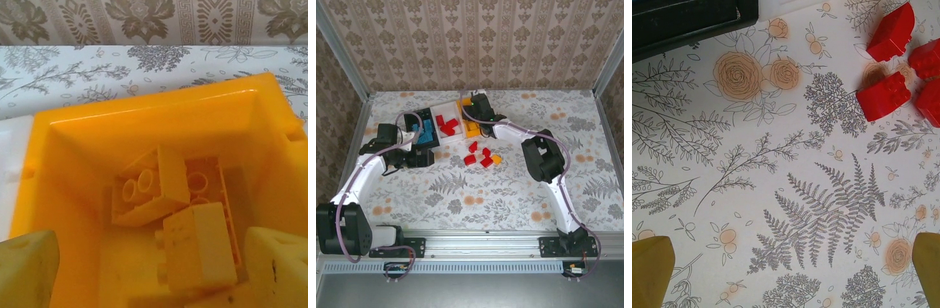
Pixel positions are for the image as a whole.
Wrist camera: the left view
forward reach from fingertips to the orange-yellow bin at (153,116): 5.8 cm
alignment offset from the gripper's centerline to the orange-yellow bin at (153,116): right 0.2 cm / up 2.2 cm
